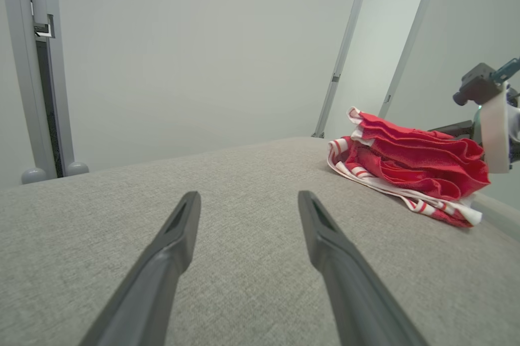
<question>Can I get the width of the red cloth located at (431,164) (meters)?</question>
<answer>About 0.066 meters.</answer>
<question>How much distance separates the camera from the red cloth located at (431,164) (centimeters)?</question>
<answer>25.9 centimeters, roughly.</answer>
